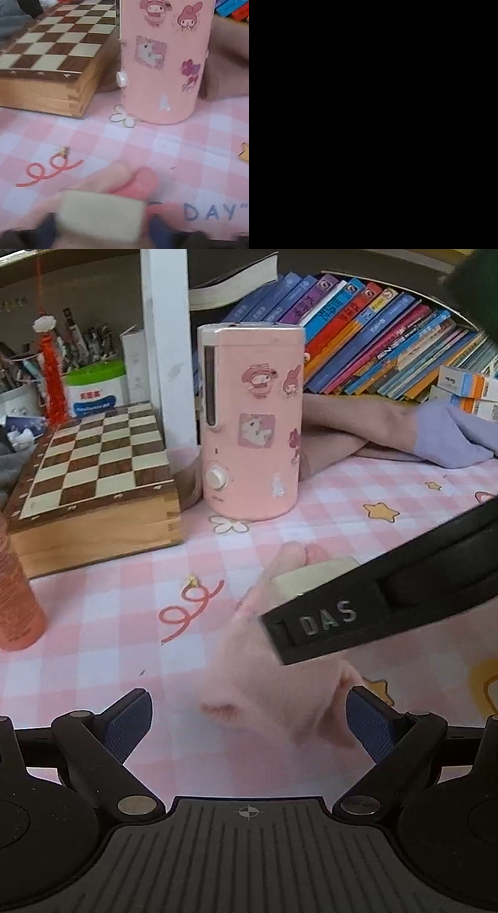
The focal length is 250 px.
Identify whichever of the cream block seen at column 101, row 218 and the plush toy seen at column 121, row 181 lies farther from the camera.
The plush toy.
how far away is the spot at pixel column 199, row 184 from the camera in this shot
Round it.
21 cm.
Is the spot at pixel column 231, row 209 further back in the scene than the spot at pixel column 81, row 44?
No.
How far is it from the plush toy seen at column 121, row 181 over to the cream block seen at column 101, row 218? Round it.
6 cm.
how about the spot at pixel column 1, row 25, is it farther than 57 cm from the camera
No.
